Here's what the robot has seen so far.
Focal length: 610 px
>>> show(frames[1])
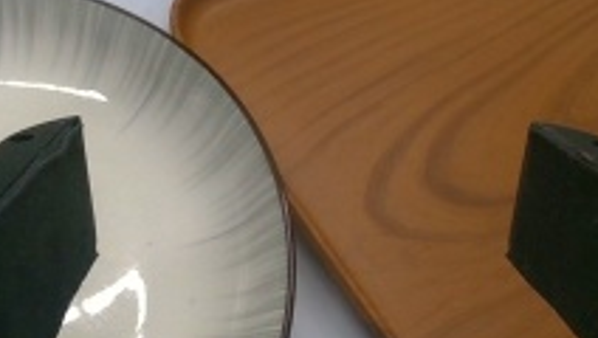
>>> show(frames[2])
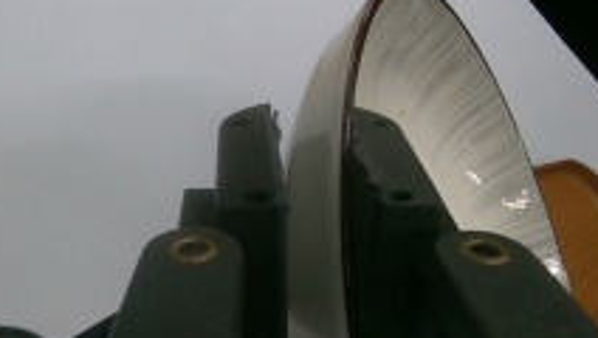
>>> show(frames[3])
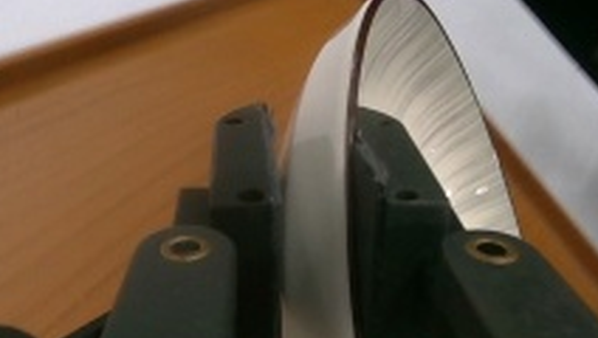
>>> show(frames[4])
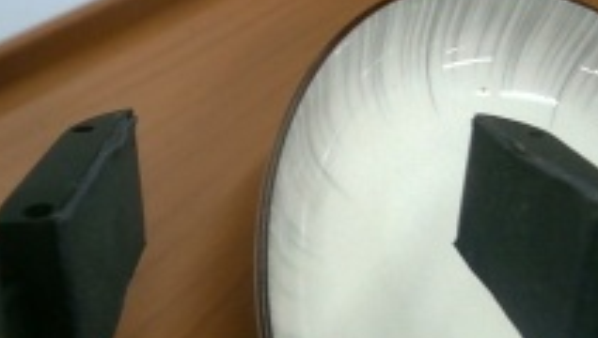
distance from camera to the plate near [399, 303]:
156 mm
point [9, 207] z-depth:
76 mm
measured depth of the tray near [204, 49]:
165 mm
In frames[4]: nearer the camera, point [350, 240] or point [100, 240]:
point [100, 240]
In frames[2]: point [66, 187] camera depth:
249 mm
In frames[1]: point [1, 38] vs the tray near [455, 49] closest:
point [1, 38]
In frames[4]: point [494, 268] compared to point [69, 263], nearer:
point [69, 263]
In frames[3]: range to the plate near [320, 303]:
88 mm
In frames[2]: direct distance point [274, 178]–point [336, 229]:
12 mm
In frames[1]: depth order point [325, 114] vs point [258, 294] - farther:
point [325, 114]
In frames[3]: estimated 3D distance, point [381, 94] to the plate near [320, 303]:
112 mm
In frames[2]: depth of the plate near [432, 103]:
205 mm
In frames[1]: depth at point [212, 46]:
232 mm
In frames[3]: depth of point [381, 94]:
189 mm
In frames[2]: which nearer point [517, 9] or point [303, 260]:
point [303, 260]
